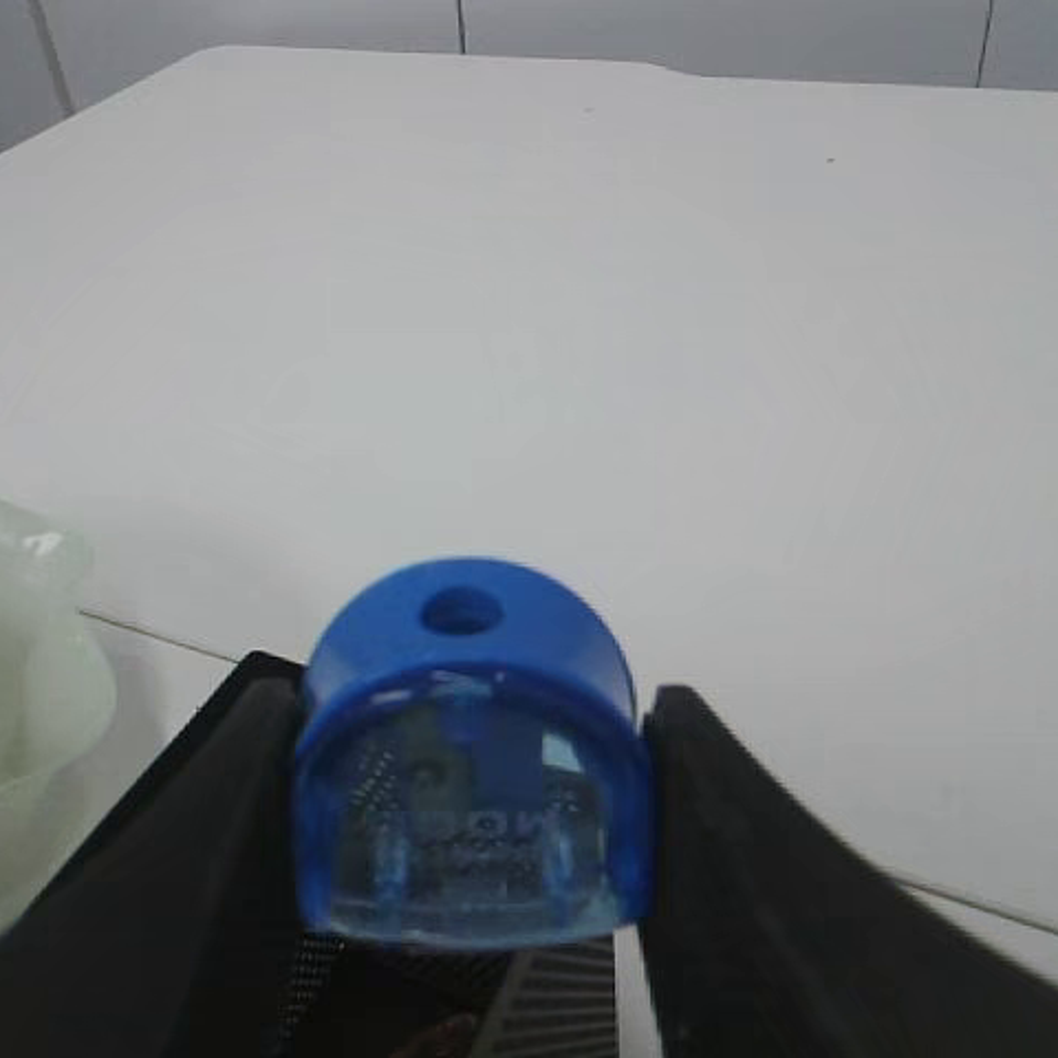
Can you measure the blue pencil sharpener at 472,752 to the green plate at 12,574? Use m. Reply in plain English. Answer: The distance is about 0.284 meters.
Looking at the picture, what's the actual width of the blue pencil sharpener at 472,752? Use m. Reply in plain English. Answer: Around 0.033 meters, I'd say.
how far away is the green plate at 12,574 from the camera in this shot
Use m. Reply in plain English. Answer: That's 0.343 meters.
